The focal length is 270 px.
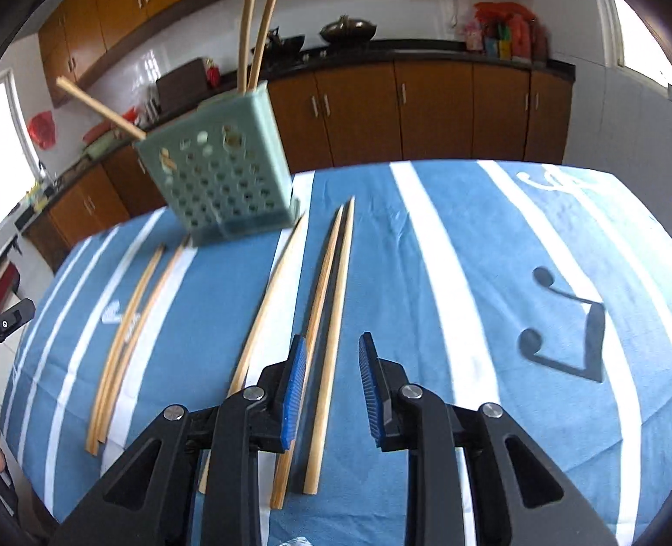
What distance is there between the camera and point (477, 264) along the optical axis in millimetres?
195

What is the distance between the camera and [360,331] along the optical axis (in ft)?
0.571

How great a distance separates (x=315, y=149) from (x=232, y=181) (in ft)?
3.931

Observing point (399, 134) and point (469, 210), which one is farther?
point (399, 134)

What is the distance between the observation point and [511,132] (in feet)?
3.655

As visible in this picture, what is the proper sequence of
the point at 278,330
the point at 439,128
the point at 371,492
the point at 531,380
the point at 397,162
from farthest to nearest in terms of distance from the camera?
1. the point at 397,162
2. the point at 439,128
3. the point at 278,330
4. the point at 531,380
5. the point at 371,492

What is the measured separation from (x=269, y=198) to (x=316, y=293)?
107mm

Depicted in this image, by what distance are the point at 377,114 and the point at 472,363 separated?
1.303 metres

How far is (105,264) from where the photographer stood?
308 mm

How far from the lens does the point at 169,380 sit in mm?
165

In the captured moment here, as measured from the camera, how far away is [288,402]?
0.246 ft

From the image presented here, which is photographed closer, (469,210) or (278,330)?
(278,330)

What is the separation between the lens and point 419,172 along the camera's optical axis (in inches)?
12.15

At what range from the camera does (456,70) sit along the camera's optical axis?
3.015ft

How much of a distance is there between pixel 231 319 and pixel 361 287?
105 mm

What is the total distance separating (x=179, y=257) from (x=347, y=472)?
0.907 feet

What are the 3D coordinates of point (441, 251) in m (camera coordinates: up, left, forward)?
(0.018, -0.088, 0.212)

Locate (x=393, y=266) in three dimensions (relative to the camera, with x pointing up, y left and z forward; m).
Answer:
(0.005, -0.046, 0.209)

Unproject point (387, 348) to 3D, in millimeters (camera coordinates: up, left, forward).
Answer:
(-47, -32, 162)

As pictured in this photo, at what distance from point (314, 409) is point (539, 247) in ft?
0.764

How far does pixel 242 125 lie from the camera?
183 millimetres

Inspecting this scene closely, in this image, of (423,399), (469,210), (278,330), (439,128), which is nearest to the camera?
(423,399)

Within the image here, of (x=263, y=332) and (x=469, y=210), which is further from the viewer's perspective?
(x=469, y=210)
